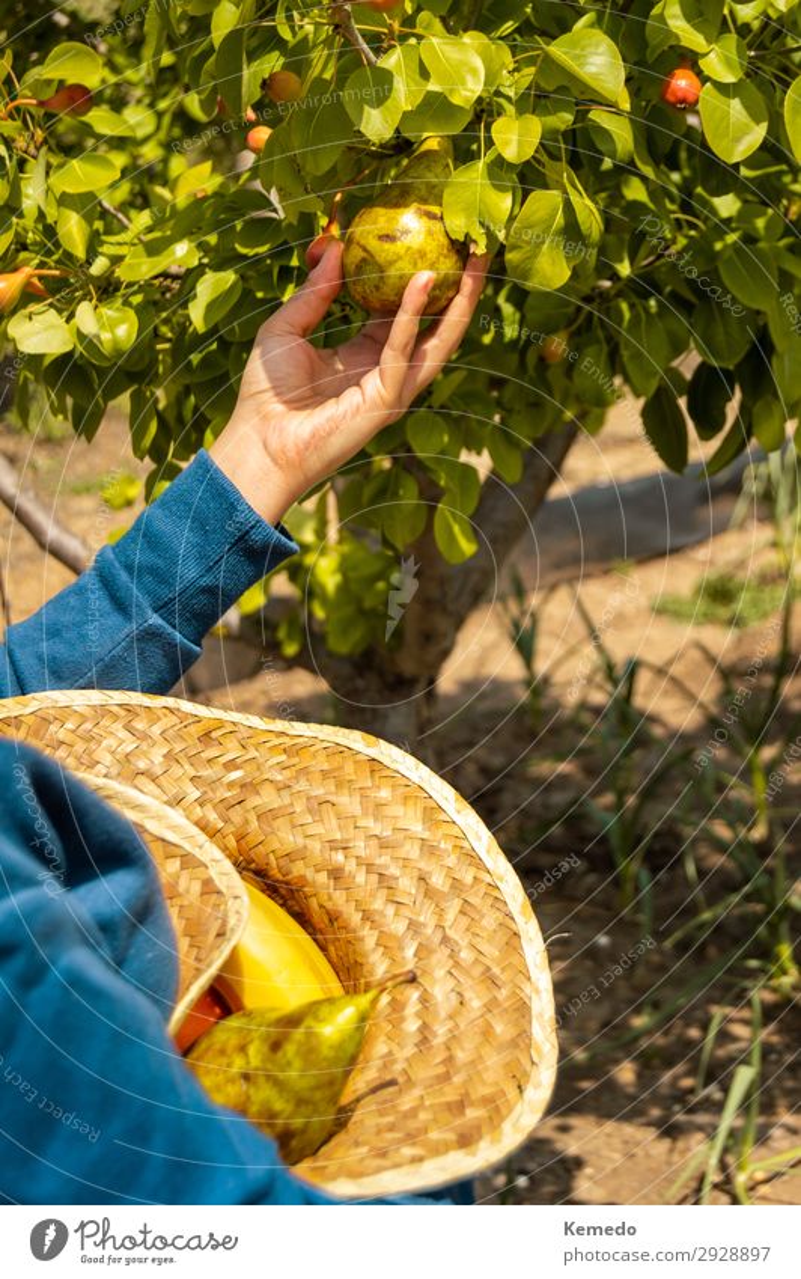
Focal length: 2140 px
Could you check which is nearer to the camera, the ripe pear at (289, 1064) or the tree trunk at (440, 609)?
=> ripe pear
Checking: how far is the yellow banana at (274, 961) from my camera right now (cm)? Digits only.
=> 102.6
Would the point at (655, 940) be more than 300 cm from the camera in this shot? Return a boolean.
=> false
